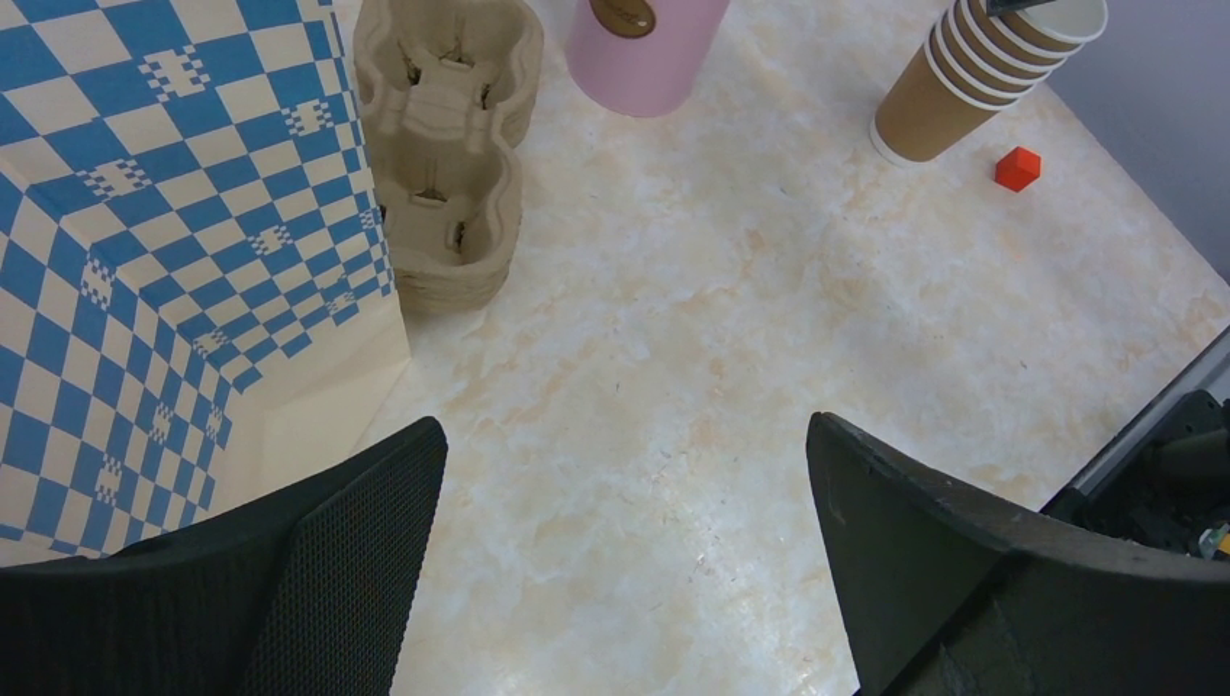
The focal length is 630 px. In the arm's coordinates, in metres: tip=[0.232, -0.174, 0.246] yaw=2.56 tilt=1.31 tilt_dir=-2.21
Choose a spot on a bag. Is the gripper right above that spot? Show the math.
Bag: at (174, 218)
Spot straight below the gripper: (531, 550)
Gap right in the image ~ -0.122 m
Gap up in the image ~ 0.058 m
Image right, in the arm's axes = (cos(yaw), sin(yaw)) = (cos(2.56), sin(2.56)) = (-0.836, 0.549)
Image up, in the arm's axes = (-sin(yaw), cos(yaw)) = (-0.549, -0.836)
Move = gap right * image right + gap up * image up = -0.122 * (-0.836, 0.549) + 0.058 * (-0.549, -0.836) = (0.070, -0.115) m
Target = tip + move = (0.232, -0.174) + (0.070, -0.115) = (0.302, -0.289) m
Distance to move = sqrt(0.070**2 + (-0.115)**2) = 0.135 m
Lined up (within 0.02 m)? 0.135 >= 0.02, so no
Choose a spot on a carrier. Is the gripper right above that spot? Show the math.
Carrier: at (443, 145)
Spot straight below the gripper: (531, 550)
Gap right in the image ~ -0.071 m
Gap up in the image ~ 0.203 m
Image right, in the arm's axes = (cos(yaw), sin(yaw)) = (cos(2.56), sin(2.56)) = (-0.836, 0.549)
Image up, in the arm's axes = (-sin(yaw), cos(yaw)) = (-0.549, -0.836)
Move = gap right * image right + gap up * image up = -0.071 * (-0.836, 0.549) + 0.203 * (-0.549, -0.836) = (-0.052, -0.209) m
Target = tip + move = (0.232, -0.174) + (-0.052, -0.209) = (0.180, -0.383) m
Distance to move = sqrt((-0.052)**2 + (-0.209)**2) = 0.215 m
Lined up (within 0.02 m)? 0.215 >= 0.02, so no
